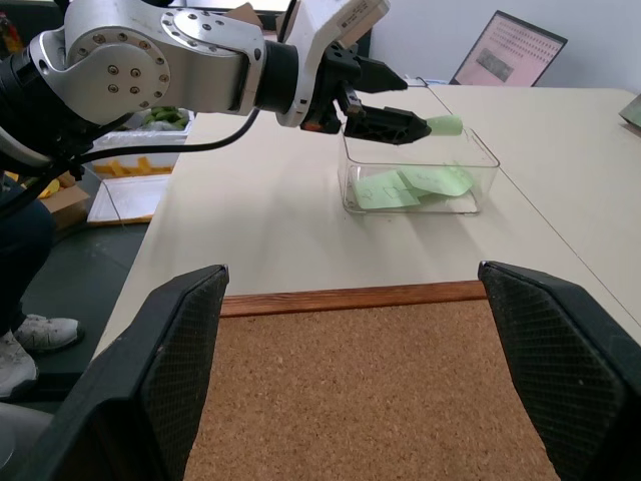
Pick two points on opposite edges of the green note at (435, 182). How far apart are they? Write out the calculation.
Actual size ≈ 2.7 cm
Edges: (435, 167), (435, 192)
Size in pixels = 192 - 167 = 25 px
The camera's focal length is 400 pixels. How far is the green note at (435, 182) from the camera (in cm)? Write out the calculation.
Depth = focal length * actual size / size in pixels = 400 * 2.7 / 25 = 43.2 cm
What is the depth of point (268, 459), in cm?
19.6
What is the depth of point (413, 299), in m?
0.29
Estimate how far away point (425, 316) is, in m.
0.27
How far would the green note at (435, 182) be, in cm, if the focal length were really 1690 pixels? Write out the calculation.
Depth = focal length * actual size / size in pixels = 1690 * 2.7 / 25 = 182.5 cm
